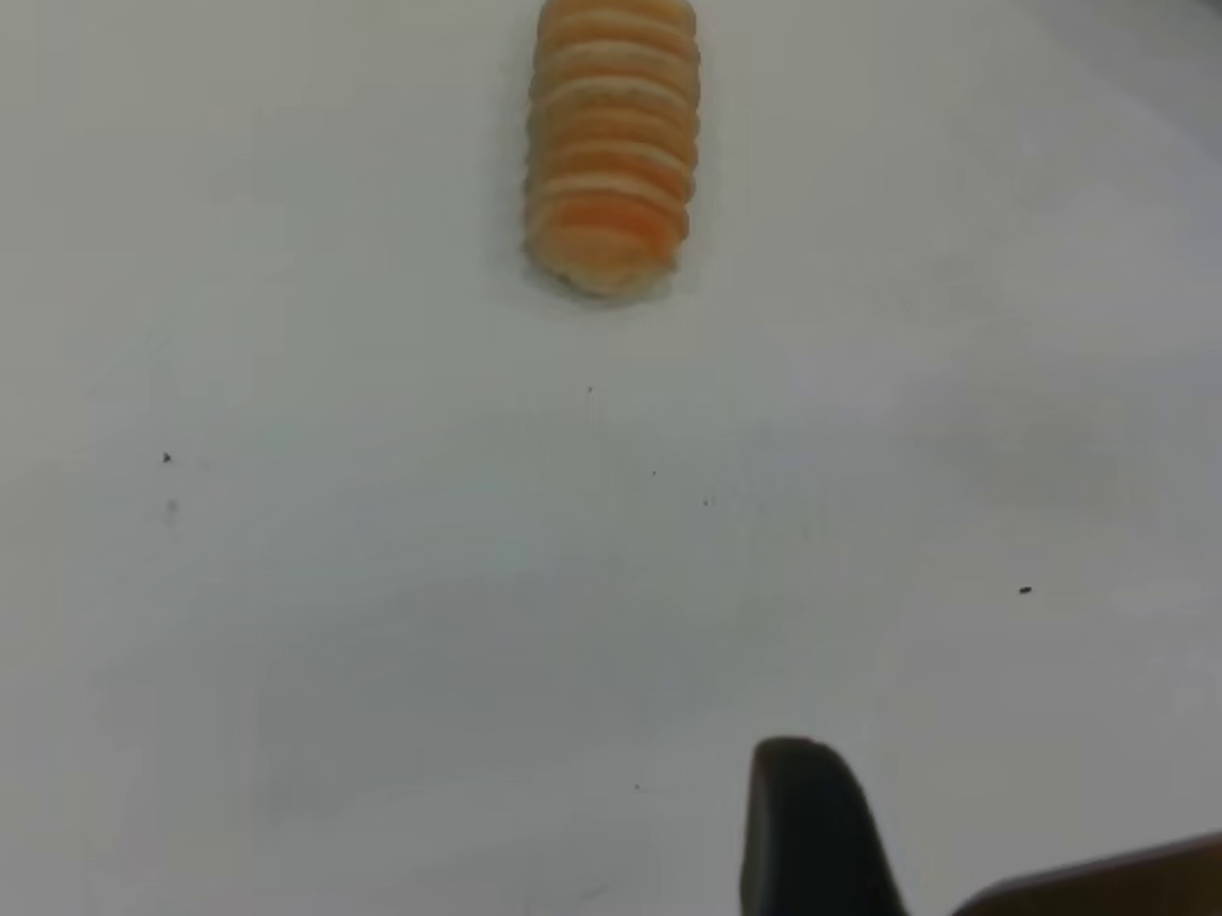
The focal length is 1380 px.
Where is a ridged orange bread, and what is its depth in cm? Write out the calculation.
Location: (617, 57)
Edge pixels: (529, 126), (696, 132)
Apparent size = sqrt((696 - 529)^2 + (132 - 126)^2) = 167 px
Actual size ≈ 6.3 cm
Distance from the camera = focal length * actual size / apparent size = 1380 * 6.3 / 167 = 52.1 cm
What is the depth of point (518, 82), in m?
0.570
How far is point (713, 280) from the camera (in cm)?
52.0
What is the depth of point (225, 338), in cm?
52.0
